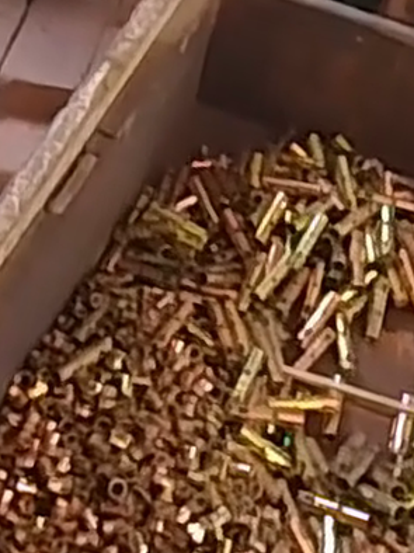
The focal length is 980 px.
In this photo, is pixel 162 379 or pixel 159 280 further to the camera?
pixel 159 280

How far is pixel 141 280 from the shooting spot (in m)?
0.594

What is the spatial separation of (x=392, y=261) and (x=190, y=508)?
21.5cm

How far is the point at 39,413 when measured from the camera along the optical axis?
491 mm

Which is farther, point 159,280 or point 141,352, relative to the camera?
point 159,280

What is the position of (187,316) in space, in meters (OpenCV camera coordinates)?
(-0.011, 0.022, 0.567)

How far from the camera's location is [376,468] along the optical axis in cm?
54.0

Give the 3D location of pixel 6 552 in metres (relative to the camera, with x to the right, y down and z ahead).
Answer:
(-0.089, 0.120, 0.452)

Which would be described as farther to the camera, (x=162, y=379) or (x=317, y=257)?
(x=317, y=257)

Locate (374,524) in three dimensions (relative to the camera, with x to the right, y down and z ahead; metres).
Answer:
(0.080, 0.118, 0.514)

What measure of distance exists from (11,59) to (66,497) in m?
0.831

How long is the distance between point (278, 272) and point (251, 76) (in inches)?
6.30

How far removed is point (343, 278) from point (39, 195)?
0.731 feet

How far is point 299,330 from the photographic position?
23.53 inches

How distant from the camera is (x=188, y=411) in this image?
0.533m

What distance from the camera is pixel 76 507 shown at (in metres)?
0.474

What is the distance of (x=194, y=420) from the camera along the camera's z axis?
53.0 centimetres

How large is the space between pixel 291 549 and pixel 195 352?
0.114 meters

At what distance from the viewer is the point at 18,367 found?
50.2 centimetres

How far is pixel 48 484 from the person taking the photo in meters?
0.474

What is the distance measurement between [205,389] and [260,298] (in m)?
0.075
